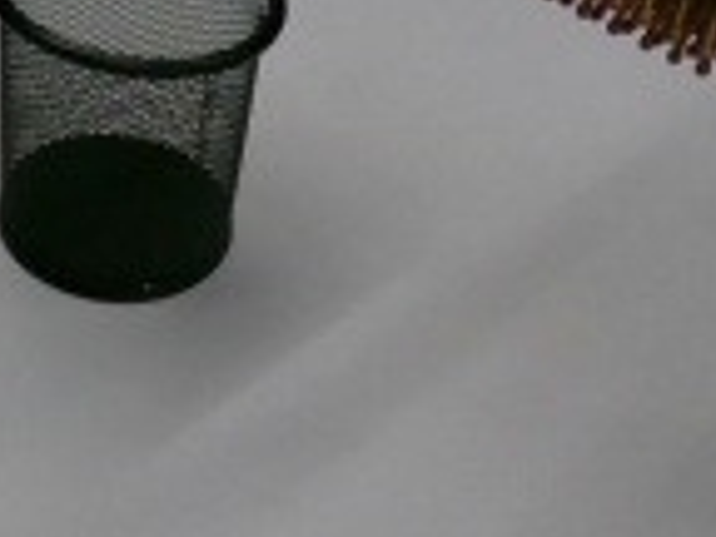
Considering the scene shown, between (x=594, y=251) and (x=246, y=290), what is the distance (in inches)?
5.87

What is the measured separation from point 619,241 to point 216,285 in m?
0.17

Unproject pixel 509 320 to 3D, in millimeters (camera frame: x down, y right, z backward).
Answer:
(20, 56, -402)

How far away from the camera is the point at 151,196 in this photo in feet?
1.11

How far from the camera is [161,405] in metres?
0.34

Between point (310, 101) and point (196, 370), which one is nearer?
point (196, 370)

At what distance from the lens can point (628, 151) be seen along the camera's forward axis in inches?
19.69

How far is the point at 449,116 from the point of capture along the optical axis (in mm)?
487

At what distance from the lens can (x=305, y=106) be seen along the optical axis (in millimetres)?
470

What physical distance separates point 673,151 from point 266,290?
0.741ft

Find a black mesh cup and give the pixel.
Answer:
[121,96]

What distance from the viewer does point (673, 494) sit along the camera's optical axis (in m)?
0.36

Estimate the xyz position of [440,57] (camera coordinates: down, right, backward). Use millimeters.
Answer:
(-100, 39, -522)

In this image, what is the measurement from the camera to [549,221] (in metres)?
0.45

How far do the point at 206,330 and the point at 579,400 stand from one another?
133 millimetres

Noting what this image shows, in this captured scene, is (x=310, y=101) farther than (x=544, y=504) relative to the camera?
Yes

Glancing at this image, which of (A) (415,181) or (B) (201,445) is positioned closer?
(B) (201,445)

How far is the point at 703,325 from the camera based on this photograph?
0.42 meters
